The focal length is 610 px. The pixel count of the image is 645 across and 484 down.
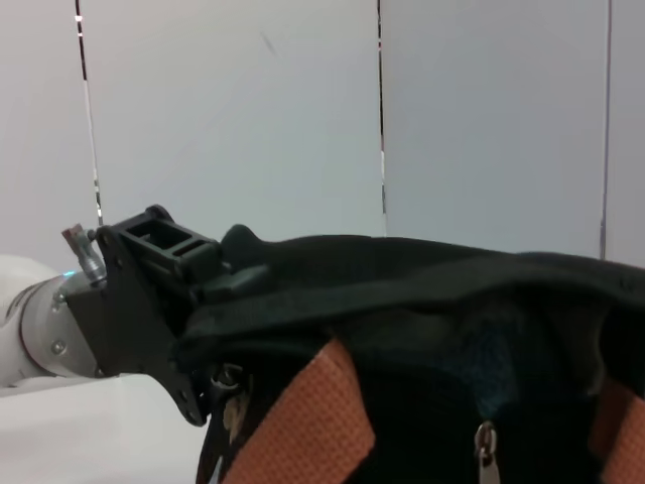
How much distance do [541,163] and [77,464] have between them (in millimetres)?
540

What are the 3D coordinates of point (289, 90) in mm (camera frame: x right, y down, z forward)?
(-54, -211, 840)

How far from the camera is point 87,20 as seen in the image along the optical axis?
733 mm

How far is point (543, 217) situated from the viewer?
0.633m

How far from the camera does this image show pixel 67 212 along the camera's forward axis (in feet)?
2.486

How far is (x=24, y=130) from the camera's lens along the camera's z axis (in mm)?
726

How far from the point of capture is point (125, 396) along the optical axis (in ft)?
2.414

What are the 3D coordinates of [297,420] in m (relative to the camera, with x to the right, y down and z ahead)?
(-0.008, 0.044, 0.152)

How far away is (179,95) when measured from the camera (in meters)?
0.786

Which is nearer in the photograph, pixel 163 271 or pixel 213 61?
pixel 163 271

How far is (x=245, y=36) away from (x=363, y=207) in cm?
29.0

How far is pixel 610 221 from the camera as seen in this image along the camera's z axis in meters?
0.561

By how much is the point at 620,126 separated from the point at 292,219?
0.456m

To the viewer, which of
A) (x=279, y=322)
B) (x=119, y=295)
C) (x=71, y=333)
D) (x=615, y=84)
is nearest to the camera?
(x=279, y=322)

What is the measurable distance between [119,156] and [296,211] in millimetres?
247

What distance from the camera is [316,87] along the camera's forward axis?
2.802 ft

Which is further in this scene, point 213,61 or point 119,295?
point 213,61

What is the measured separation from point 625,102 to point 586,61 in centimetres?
6.0

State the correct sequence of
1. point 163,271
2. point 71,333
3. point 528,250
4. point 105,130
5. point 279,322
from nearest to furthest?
point 279,322
point 163,271
point 71,333
point 528,250
point 105,130

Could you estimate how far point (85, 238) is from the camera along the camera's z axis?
0.281 metres

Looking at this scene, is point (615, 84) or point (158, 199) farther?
point (158, 199)

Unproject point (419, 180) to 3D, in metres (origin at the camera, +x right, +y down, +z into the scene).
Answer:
(0.124, -0.086, 0.833)

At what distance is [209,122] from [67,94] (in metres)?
0.171
